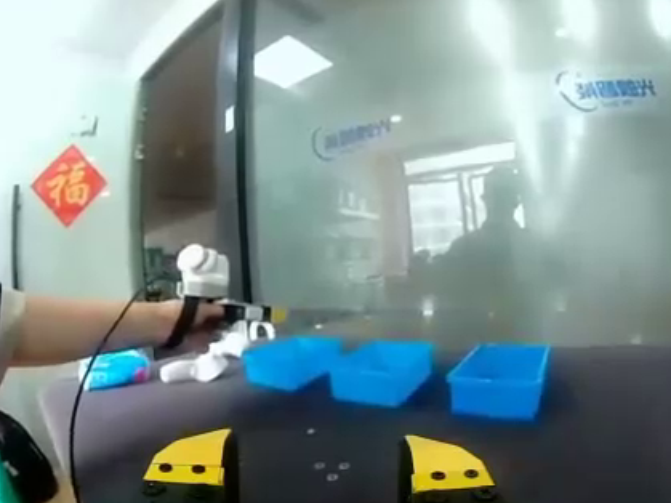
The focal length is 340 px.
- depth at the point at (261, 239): 105.2 centimetres
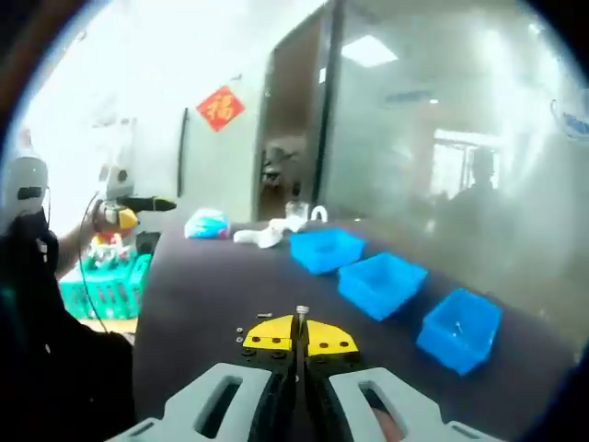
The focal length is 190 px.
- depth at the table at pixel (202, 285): 32.2 centimetres
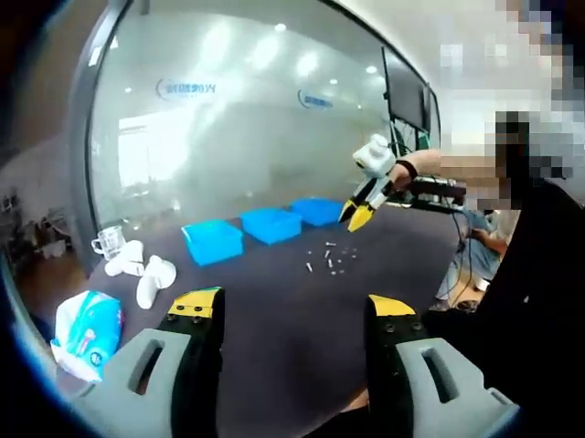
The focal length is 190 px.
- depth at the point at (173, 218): 60.5 centimetres
